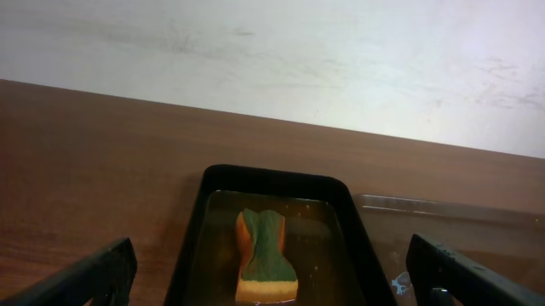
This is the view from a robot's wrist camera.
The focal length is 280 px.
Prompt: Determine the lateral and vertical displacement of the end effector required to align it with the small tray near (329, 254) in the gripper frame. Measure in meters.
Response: The gripper should go 0.065 m to the right and 0.168 m down.

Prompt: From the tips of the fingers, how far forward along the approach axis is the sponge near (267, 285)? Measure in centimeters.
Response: Estimated 9.4 cm.

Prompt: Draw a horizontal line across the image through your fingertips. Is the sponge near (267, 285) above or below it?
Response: In the image, the sponge near (267, 285) is below the fingertips.

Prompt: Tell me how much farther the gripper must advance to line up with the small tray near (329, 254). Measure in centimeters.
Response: About 15.9 cm, forward only.

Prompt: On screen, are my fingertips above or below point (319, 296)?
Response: In the photo, the fingertips are above point (319, 296).

